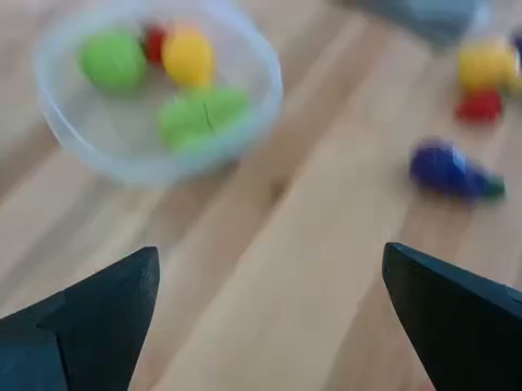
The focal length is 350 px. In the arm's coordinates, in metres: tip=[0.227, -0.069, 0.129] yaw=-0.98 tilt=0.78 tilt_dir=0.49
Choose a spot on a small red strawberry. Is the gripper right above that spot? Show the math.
Small red strawberry: at (479, 110)
Spot straight below the gripper: (231, 314)
Error right in the image ≈ 0.213 m
Error up in the image ≈ 0.170 m
Image right, in the arm's axes = (cos(yaw), sin(yaw)) = (cos(-0.98), sin(-0.98)) = (0.557, -0.830)
Image up, in the arm's axes = (-sin(yaw), cos(yaw)) = (0.830, 0.557)
Move = error right × image right + error up × image up = 0.213 × (0.557, -0.830) + 0.170 × (0.830, 0.557) = (0.260, -0.082) m
Goal = tip + move = (0.227, -0.069) + (0.260, -0.082) = (0.487, -0.151) m
Length of the move = √(0.260² + (-0.082)²) = 0.273 m
Lined up (within 0.02 m)? 0.273 ≥ 0.02, so no
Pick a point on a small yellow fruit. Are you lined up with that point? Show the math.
Small yellow fruit: at (188, 53)
Spot straight below the gripper: (231, 314)
Error right in the image ≈ -0.039 m
Error up in the image ≈ 0.179 m
Image right, in the arm's axes = (cos(yaw), sin(yaw)) = (cos(-0.98), sin(-0.98)) = (0.557, -0.830)
Image up, in the arm's axes = (-sin(yaw), cos(yaw)) = (0.830, 0.557)
Move = error right × image right + error up × image up = -0.039 × (0.557, -0.830) + 0.179 × (0.830, 0.557) = (0.127, 0.132) m
Goal = tip + move = (0.227, -0.069) + (0.127, 0.132) = (0.354, 0.063) m
Length of the move = √(0.127² + 0.132²) = 0.183 m
Lined up (within 0.02 m)? 0.183 ≥ 0.02, so no
